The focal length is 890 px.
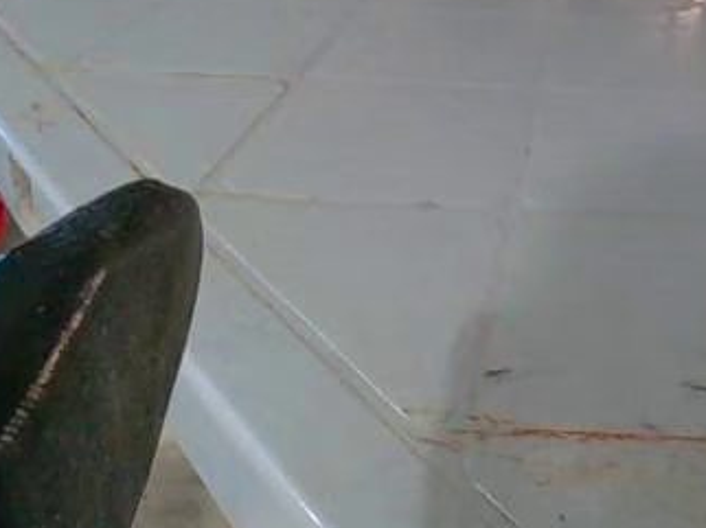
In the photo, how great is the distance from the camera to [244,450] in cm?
21.5

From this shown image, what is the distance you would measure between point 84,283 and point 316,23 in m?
0.397

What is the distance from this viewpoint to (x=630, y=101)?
1.217 feet

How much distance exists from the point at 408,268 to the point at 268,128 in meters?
0.110

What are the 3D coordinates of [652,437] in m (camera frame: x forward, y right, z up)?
(0.206, 0.069, -0.039)

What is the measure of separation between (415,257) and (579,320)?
5.5 centimetres

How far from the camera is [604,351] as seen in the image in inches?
9.10

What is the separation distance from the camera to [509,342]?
9.27 inches

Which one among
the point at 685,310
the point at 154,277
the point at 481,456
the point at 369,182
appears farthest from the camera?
the point at 369,182

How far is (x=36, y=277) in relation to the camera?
7.6 centimetres

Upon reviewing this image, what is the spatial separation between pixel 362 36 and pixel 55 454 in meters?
0.391

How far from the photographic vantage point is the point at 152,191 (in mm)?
97

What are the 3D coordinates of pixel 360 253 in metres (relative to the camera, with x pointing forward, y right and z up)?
(0.275, 0.003, 0.004)

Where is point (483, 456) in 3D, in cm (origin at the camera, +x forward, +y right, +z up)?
(20.3, 2.9, -4.2)

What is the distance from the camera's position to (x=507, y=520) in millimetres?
187

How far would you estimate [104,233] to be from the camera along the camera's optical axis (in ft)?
0.272

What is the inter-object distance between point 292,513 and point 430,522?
3.1 centimetres

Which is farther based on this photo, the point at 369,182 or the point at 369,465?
the point at 369,182

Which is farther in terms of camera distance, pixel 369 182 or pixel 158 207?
pixel 369 182

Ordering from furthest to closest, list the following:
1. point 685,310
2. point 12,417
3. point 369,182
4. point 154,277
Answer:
point 369,182 > point 685,310 > point 154,277 > point 12,417

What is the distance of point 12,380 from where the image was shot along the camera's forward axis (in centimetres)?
6.6

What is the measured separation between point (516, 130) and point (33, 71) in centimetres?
21.3

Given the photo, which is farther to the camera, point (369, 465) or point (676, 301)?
point (676, 301)
